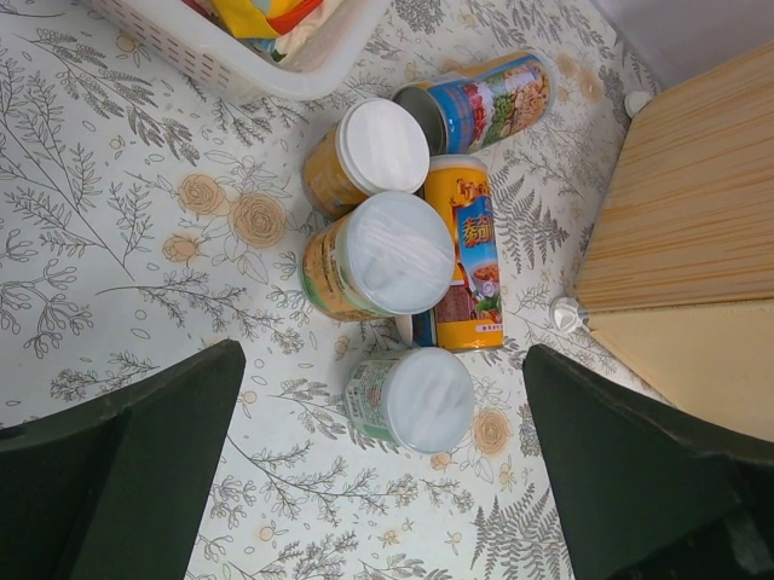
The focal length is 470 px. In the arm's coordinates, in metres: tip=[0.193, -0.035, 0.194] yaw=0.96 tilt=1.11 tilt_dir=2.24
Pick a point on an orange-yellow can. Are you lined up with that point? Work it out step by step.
Orange-yellow can: pixel (466, 320)
Spot straight below the gripper: (240, 360)
Gap right in the picture ≈ 0.141 m
Gap up in the picture ≈ 0.029 m
Picture right, in the arm's axes = (cos(yaw), sin(yaw)) = (cos(0.96), sin(0.96)) = (0.574, 0.819)
Picture up, in the arm's axes = (-sin(yaw), cos(yaw)) = (-0.819, 0.574)
Move = gap right × picture right + gap up × picture up = 0.141 × (0.574, 0.819) + 0.029 × (-0.819, 0.574) = (0.057, 0.132) m
Target = tip + move = (0.193, -0.035) + (0.057, 0.132) = (0.250, 0.097) m
Length of the move = √(0.057² + 0.132²) = 0.144 m
Lined up (within 0.02 m)? 0.144 ≥ 0.02, so no
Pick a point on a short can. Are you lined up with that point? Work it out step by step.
Short can: pixel (409, 399)
Spot straight below the gripper: (240, 360)
Gap right in the picture ≈ 0.088 m
Gap up in the picture ≈ -0.024 m
Picture right, in the arm's axes = (cos(yaw), sin(yaw)) = (cos(0.96), sin(0.96)) = (0.574, 0.819)
Picture up, in the arm's axes = (-sin(yaw), cos(yaw)) = (-0.819, 0.574)
Move = gap right × picture right + gap up × picture up = 0.088 × (0.574, 0.819) + (-0.024) × (-0.819, 0.574) = (0.070, 0.058) m
Target = tip + move = (0.193, -0.035) + (0.070, 0.058) = (0.263, 0.023) m
Length of the move = √(0.070² + 0.058²) = 0.091 m
Lined up (within 0.02 m)? 0.091 ≥ 0.02, so no
